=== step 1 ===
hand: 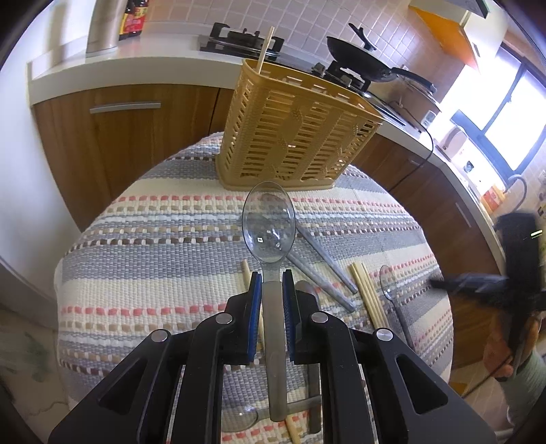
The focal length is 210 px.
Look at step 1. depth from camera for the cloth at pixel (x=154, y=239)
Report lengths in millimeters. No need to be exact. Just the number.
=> 183
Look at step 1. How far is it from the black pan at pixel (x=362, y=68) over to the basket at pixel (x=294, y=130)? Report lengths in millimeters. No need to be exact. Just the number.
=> 635
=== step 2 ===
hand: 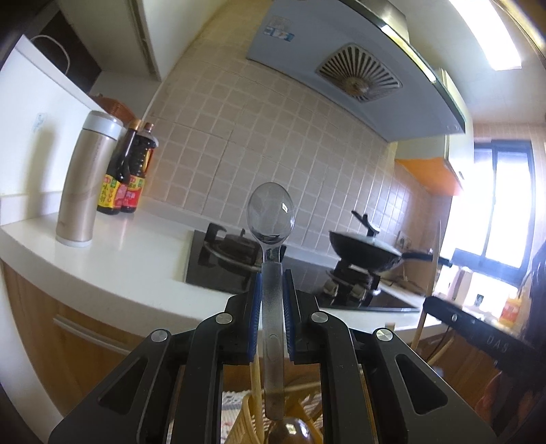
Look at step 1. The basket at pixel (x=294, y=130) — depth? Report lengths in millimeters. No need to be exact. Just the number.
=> 198
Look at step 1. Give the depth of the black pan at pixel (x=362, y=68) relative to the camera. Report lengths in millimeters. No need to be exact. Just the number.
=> 533
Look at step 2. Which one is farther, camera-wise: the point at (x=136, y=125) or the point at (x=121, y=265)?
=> point at (x=136, y=125)
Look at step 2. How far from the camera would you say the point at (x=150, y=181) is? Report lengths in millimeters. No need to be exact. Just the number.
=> 679
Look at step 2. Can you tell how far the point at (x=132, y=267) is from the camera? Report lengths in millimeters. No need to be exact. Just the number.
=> 255
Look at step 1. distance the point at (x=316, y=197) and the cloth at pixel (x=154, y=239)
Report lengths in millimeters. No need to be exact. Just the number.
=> 223
